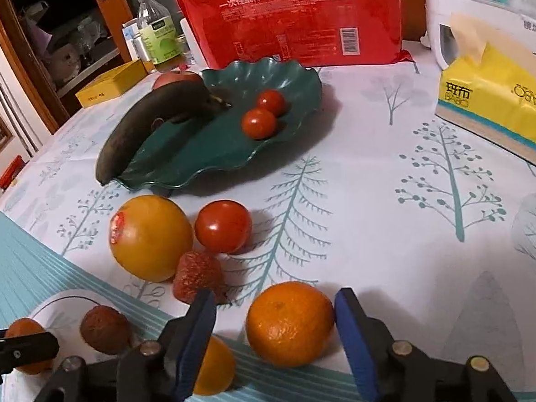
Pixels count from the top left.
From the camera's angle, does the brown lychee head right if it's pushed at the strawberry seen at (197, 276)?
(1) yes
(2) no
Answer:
1
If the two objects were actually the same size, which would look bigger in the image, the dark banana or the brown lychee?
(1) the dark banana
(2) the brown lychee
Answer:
2
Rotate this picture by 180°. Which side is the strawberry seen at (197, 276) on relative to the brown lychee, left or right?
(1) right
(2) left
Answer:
2
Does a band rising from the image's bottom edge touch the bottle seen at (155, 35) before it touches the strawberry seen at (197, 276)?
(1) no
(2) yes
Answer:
1
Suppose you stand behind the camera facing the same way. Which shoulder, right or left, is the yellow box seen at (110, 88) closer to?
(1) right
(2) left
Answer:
2
